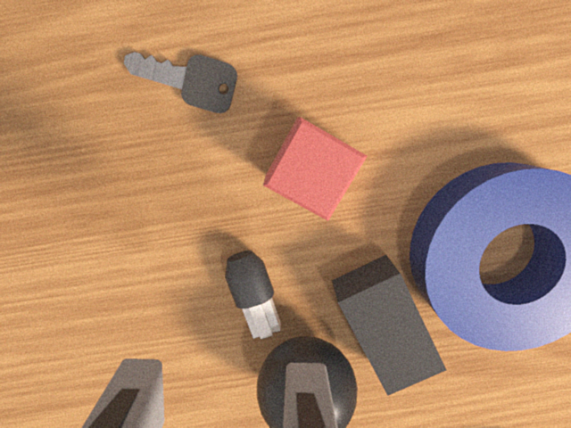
From where the picture was taken, the block at (313, 168) is about 5.1 inches away.
The plug at (252, 292) lies at roughly 6.0 inches from the camera.
Measured point to point, the key at (190, 78) and the ball at (305, 353) are 4.3 inches apart.
Relative to the camera, the point at (479, 368) is deeper than the key at (190, 78) by 1.4 inches.
The z-distance from the camera to the point at (505, 131) is 6.0 inches.
The z-distance from the camera to the ball at (305, 353) is 5.8 inches.
